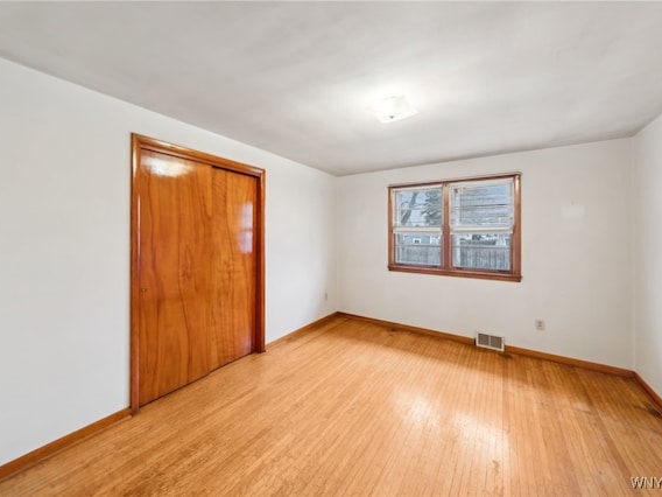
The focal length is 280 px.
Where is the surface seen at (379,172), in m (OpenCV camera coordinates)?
(0.75, -1.18, 4.33)

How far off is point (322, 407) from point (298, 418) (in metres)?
0.22

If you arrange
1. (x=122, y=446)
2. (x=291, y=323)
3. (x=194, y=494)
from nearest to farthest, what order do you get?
(x=194, y=494) → (x=122, y=446) → (x=291, y=323)

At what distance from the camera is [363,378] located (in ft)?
8.99

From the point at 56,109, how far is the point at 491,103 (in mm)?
2964

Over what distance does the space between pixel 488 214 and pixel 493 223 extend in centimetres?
13

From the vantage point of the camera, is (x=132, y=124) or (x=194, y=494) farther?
(x=132, y=124)

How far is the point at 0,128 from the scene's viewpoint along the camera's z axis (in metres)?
1.54

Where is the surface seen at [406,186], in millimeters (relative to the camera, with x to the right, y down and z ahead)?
(1097, -912, 4093)

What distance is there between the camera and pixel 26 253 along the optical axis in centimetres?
164

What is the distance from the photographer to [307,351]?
131 inches

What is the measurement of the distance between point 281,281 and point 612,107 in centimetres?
350

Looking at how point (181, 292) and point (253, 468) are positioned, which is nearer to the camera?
point (253, 468)

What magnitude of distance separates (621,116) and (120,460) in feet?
14.6

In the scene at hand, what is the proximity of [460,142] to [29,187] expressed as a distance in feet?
11.7

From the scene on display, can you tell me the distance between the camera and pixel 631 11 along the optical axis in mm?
1223

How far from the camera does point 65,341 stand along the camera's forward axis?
5.94 ft

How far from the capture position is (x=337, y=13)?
4.02 ft

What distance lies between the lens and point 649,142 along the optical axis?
249cm

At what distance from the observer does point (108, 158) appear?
6.54 ft

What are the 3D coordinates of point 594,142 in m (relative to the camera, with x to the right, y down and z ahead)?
(2.75, -1.10, 2.94)

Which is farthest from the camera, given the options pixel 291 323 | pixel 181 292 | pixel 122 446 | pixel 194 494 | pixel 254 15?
pixel 291 323

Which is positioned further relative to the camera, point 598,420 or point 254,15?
point 598,420
